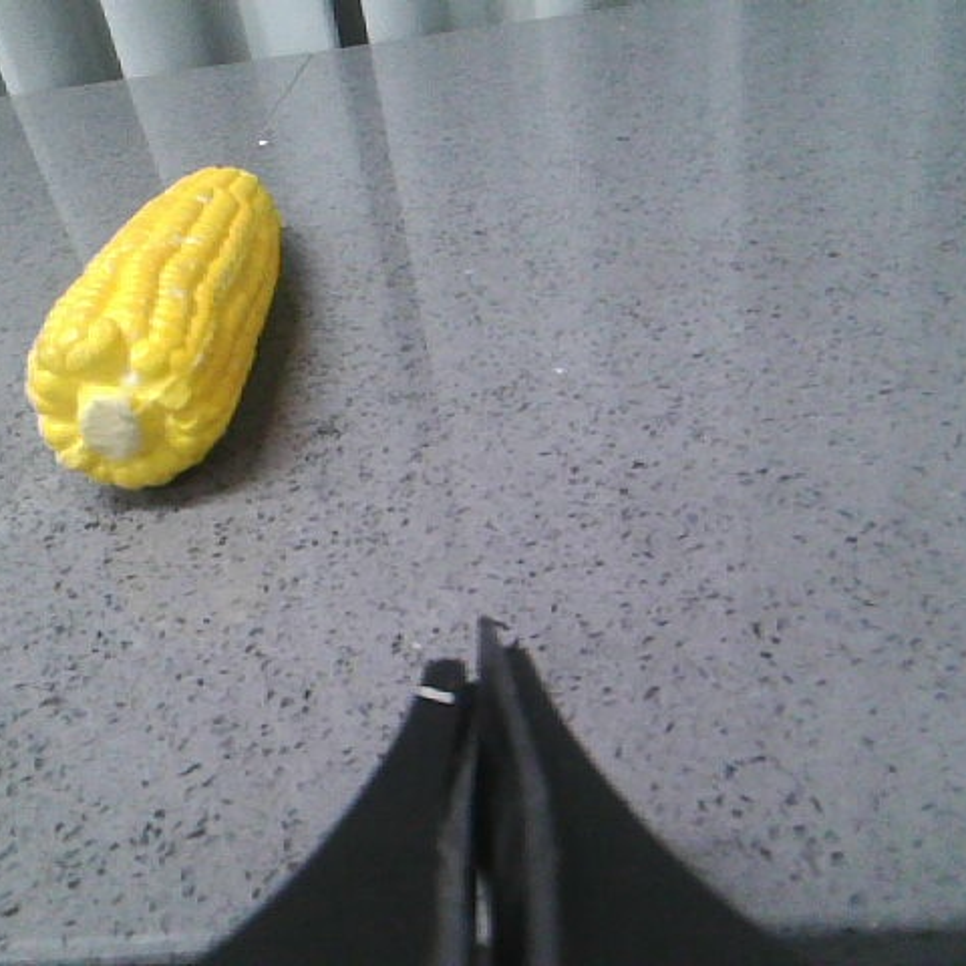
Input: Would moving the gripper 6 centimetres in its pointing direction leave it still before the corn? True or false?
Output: true
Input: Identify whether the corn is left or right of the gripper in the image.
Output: left
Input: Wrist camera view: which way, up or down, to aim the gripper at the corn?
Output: up
